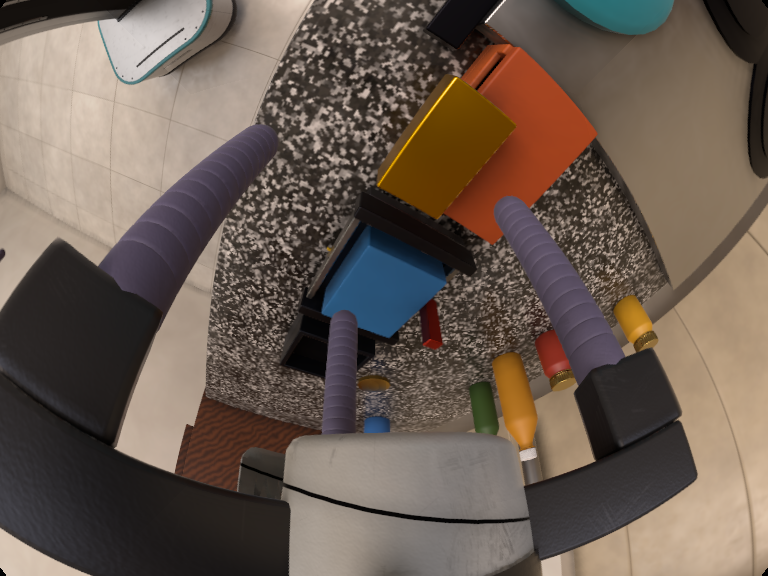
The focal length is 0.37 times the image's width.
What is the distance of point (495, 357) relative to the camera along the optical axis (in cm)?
50.3

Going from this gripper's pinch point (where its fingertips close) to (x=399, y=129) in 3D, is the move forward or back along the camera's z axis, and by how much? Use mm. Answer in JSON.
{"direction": "forward", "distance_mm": 89}

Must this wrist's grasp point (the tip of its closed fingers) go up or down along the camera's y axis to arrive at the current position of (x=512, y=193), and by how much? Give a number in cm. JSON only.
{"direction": "up", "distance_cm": 4.6}

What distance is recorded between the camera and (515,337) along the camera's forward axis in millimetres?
457

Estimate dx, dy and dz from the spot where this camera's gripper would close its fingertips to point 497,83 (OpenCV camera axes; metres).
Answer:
(0.081, -0.107, 0.008)

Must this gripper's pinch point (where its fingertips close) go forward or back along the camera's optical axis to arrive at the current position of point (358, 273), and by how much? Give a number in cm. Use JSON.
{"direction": "forward", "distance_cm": 13.2}

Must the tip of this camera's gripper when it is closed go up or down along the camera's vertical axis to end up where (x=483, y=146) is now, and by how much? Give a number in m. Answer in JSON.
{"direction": "up", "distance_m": 0.056}

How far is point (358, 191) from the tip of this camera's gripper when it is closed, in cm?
15.1

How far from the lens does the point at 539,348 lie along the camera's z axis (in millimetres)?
444

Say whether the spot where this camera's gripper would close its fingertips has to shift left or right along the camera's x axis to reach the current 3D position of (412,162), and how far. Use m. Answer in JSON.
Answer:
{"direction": "right", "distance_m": 0.022}

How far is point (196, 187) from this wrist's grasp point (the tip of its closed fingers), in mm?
93

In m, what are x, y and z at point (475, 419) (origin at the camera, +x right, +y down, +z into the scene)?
(0.189, 0.272, 0.529)

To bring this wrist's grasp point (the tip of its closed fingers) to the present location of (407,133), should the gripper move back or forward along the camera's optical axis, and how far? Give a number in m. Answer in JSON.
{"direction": "forward", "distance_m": 0.020}

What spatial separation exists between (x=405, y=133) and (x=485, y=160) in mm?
53

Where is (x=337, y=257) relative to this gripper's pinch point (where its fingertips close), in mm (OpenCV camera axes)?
(-42, -2, 151)

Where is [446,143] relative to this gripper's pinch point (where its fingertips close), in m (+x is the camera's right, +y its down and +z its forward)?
(0.042, -0.056, 0.013)

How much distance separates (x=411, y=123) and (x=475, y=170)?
0.050m

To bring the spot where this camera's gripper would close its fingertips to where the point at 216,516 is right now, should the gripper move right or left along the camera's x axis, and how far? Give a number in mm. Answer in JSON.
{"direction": "left", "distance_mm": 16}

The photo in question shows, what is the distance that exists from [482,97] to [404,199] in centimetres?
8.2

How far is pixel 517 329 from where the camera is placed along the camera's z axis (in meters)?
0.440
